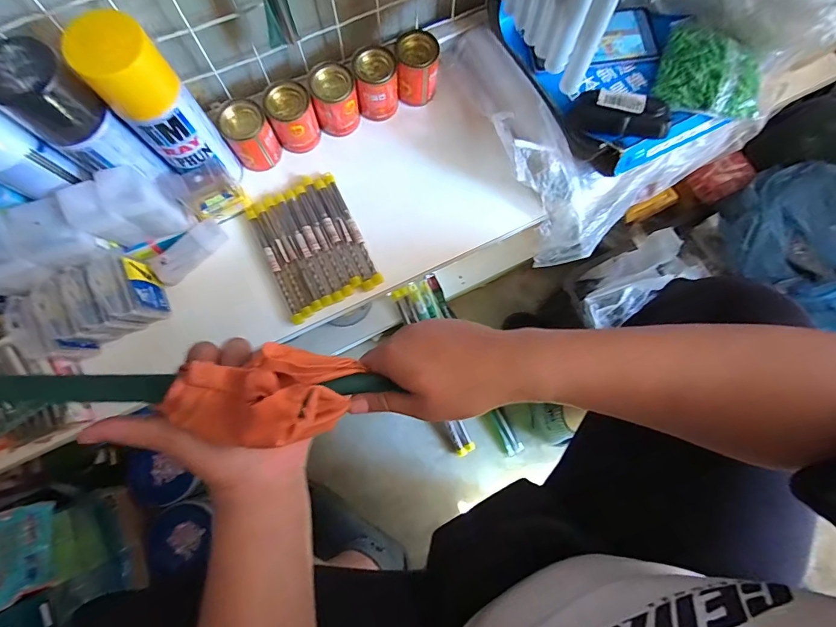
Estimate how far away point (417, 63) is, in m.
0.49
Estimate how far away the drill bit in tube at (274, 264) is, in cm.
48.2
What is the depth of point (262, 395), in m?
0.23
